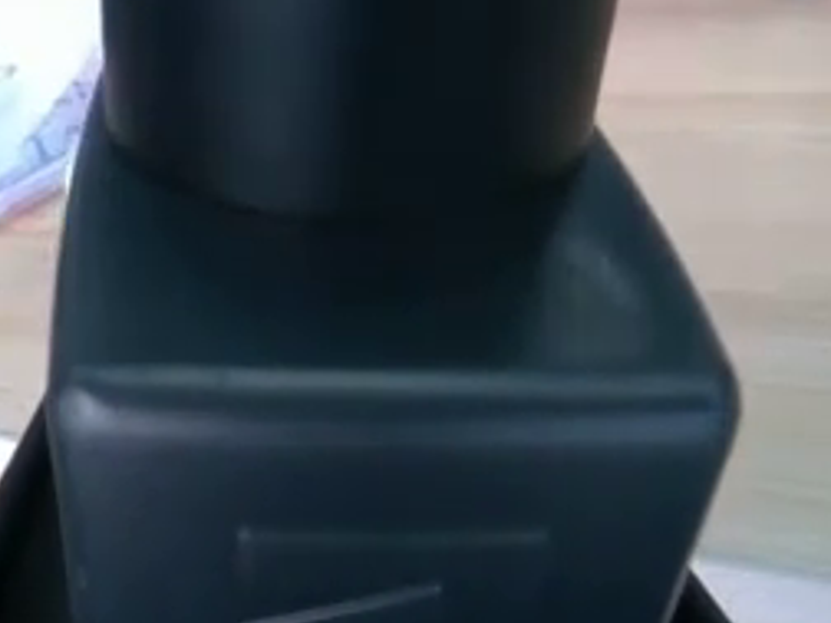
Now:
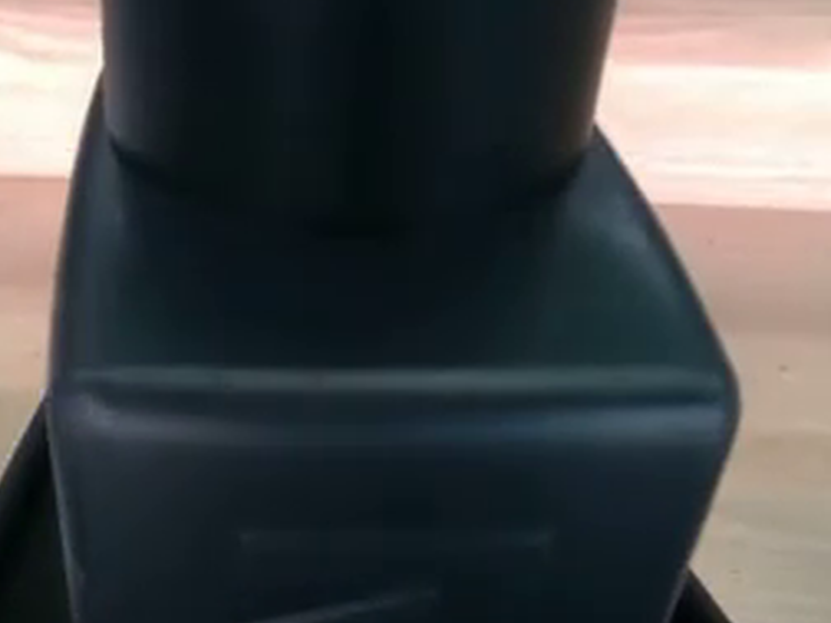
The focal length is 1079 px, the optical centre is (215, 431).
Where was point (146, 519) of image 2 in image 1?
on the gripper
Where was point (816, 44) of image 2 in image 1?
out of view
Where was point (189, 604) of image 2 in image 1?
on the gripper
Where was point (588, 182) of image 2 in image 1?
on the gripper
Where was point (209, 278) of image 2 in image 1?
on the gripper
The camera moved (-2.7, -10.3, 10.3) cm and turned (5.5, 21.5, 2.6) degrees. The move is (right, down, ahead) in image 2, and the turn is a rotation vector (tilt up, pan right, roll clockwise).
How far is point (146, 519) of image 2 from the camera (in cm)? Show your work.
In image 1: it moves with the camera, so can't triangulate
Depth by eye: about 5.9 cm
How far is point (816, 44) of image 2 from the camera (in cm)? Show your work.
In image 1: out of view, so can't triangulate
Depth by eye: about 52.5 cm
